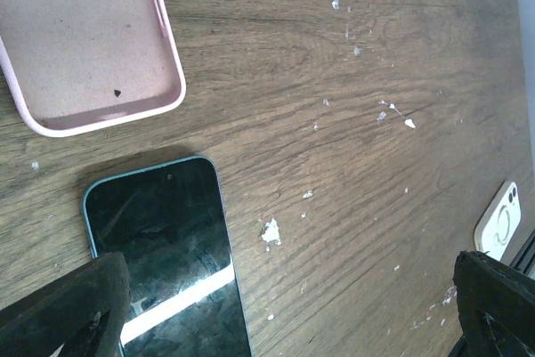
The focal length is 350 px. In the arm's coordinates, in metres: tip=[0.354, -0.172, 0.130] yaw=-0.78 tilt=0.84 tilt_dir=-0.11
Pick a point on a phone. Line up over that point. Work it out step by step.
Phone: at (157, 215)
Spot straight below the gripper: (149, 223)
Error right in the picture ≈ 0.004 m
Error up in the picture ≈ 0.004 m
Picture right, in the arm's axes = (cos(yaw), sin(yaw)) = (cos(-0.78), sin(-0.78)) = (0.711, -0.703)
Picture up, in the arm's axes = (-sin(yaw), cos(yaw)) = (0.703, 0.711)
Move = error right × picture right + error up × picture up = 0.004 × (0.711, -0.703) + 0.004 × (0.703, 0.711) = (0.006, 0.000) m
Goal = tip + move = (0.354, -0.172) + (0.006, 0.000) = (0.360, -0.172) m
Distance to move = √(0.006² + 0.000²) = 0.006 m
Lined up to begin with (within 0.02 m)? 0.006 < 0.02, so yes
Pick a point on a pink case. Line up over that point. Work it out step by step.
Pink case: at (90, 61)
Spot straight below the gripper: (149, 223)
Error right in the picture ≈ -0.028 m
Error up in the picture ≈ 0.081 m
Picture right, in the arm's axes = (cos(yaw), sin(yaw)) = (cos(-0.78), sin(-0.78)) = (0.711, -0.703)
Picture up, in the arm's axes = (-sin(yaw), cos(yaw)) = (0.703, 0.711)
Move = error right × picture right + error up × picture up = -0.028 × (0.711, -0.703) + 0.081 × (0.703, 0.711) = (0.037, 0.077) m
Goal = tip + move = (0.354, -0.172) + (0.037, 0.077) = (0.391, -0.095) m
Distance to move = √(0.037² + 0.077²) = 0.085 m
Lined up to begin with (within 0.02 m)? 0.085 ≥ 0.02, so no
